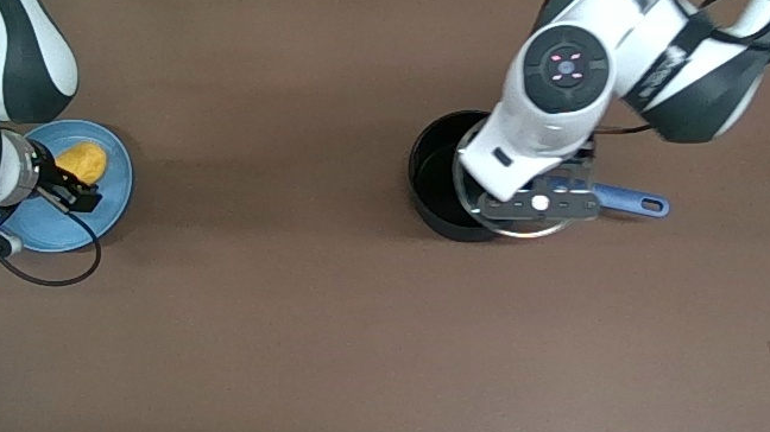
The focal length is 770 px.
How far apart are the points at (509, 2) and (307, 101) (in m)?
0.354
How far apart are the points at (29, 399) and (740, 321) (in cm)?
95.6
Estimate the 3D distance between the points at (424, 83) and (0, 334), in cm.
68.9
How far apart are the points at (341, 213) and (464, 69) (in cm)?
29.0
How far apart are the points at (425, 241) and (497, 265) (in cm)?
10.5
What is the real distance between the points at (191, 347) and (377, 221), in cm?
30.5
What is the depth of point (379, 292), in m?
1.067
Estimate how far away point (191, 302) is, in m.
1.062
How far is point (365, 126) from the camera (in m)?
1.148
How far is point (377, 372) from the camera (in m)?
1.031
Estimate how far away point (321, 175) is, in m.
1.124
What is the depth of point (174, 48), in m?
1.189
